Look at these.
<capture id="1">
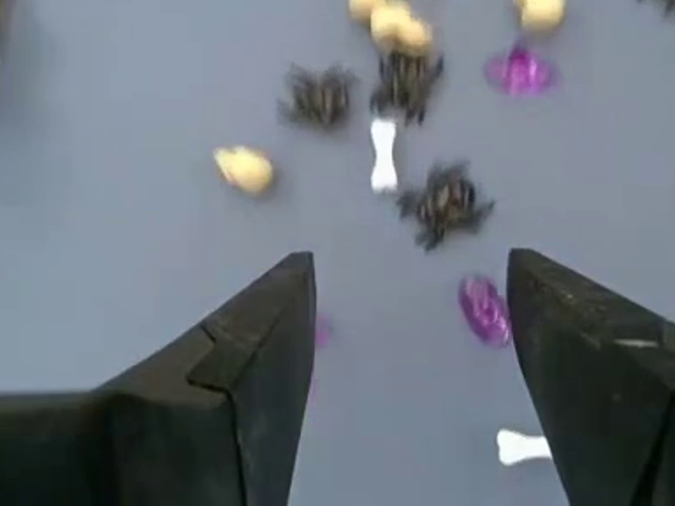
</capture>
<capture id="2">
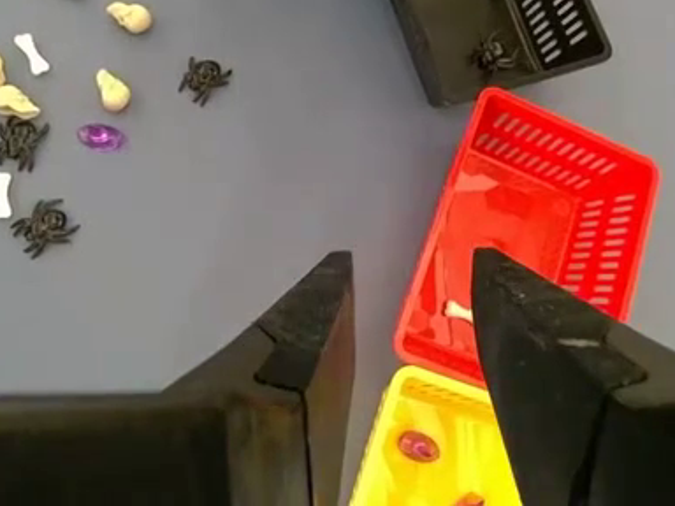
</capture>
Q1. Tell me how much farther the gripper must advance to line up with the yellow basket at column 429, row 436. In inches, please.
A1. Around 6.0 in

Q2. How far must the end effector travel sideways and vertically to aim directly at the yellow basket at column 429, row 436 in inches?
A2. Right 1.2 in, down 7.3 in

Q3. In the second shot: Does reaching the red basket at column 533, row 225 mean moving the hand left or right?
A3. Right

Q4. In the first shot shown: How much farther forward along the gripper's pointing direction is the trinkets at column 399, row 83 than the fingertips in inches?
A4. Around 4.8 in

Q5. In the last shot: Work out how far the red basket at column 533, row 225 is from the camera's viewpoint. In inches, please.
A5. Around 14.1 in

